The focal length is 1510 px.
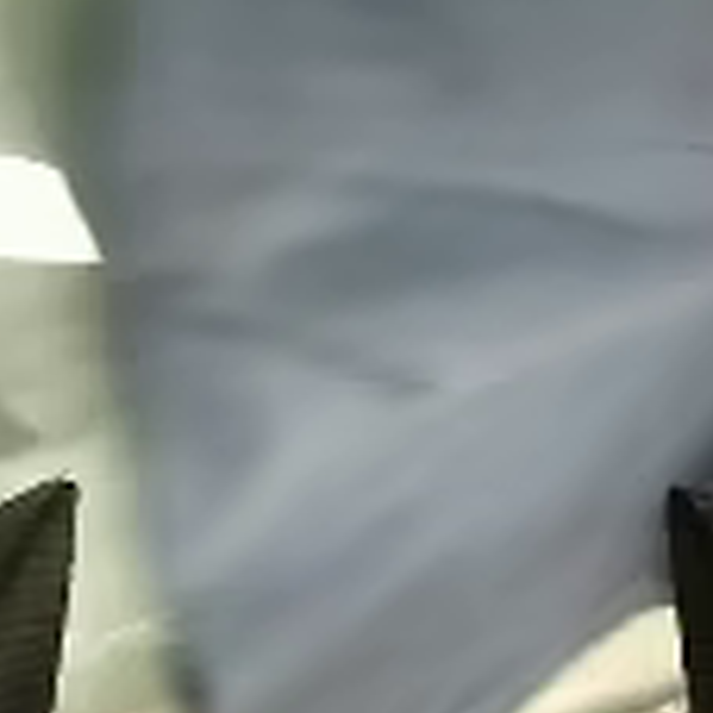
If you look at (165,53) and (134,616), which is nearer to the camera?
(165,53)

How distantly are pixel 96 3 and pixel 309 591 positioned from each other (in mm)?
132

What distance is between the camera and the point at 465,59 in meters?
0.183

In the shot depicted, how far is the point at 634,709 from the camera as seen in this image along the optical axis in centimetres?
41.3

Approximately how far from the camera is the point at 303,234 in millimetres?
187

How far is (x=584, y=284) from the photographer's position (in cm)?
23.9

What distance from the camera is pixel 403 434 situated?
23.6cm

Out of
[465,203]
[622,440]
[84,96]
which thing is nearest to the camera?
[84,96]

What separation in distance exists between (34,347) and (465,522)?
119 mm

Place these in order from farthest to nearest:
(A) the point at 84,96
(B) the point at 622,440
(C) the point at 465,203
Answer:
(B) the point at 622,440
(C) the point at 465,203
(A) the point at 84,96

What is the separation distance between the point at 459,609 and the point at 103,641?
9.3 cm

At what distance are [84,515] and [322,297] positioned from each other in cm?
4.2

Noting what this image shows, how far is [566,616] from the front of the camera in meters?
0.334

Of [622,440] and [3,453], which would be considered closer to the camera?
[3,453]

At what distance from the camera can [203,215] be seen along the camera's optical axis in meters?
0.173

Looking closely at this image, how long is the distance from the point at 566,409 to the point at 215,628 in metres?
0.073

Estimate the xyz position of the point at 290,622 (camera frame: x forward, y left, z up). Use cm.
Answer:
(25.5, 1.1, -4.5)

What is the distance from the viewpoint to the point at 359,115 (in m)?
0.178

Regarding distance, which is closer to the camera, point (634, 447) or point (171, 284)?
point (171, 284)

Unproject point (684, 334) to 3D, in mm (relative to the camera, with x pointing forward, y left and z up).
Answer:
(275, -60, 4)

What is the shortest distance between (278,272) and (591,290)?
0.234ft

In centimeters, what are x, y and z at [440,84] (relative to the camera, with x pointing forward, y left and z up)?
(18.4, -1.0, 3.3)

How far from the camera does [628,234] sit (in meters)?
0.237
